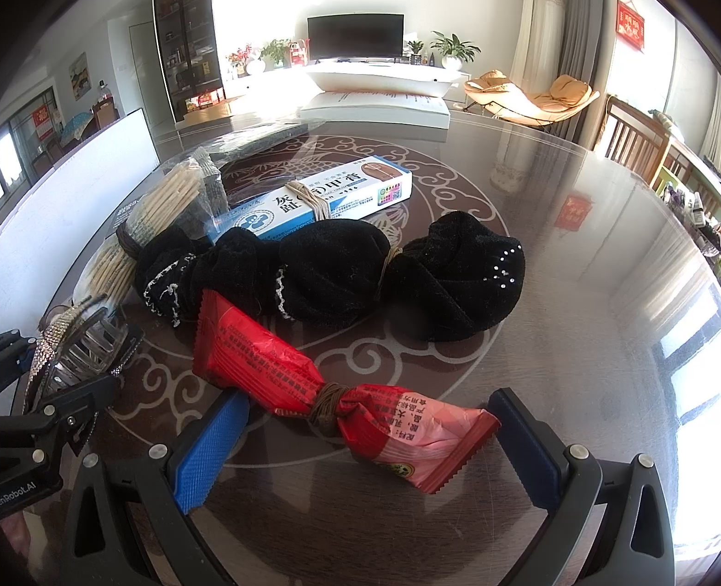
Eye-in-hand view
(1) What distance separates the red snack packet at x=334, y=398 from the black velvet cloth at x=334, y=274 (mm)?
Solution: Approx. 52 millimeters
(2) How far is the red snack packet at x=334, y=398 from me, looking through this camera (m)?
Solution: Approx. 0.096 meters
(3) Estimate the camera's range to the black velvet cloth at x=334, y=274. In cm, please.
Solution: Approx. 12.0 centimeters
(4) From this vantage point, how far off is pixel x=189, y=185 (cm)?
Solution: Approx. 13.4 centimeters
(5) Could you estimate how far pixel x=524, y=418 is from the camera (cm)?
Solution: Approx. 7.9 centimeters
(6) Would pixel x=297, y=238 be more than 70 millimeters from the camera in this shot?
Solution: Yes
